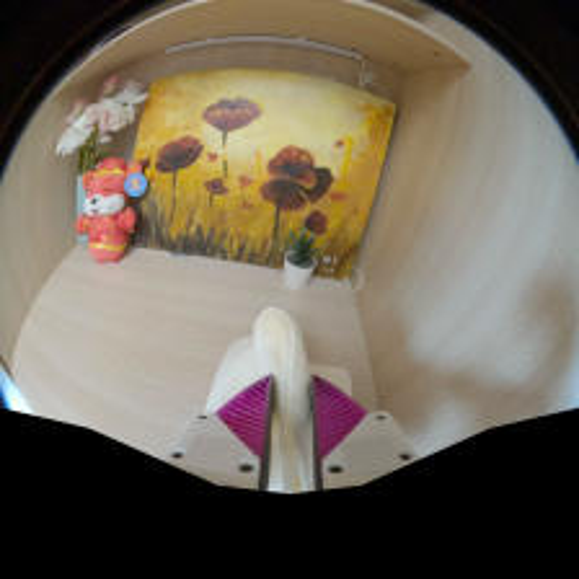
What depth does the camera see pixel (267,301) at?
391 mm
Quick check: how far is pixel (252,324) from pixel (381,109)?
442 mm
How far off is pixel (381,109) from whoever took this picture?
279 mm
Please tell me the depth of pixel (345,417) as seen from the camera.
98 mm
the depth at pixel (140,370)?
243 mm
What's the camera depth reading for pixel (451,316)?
184 mm
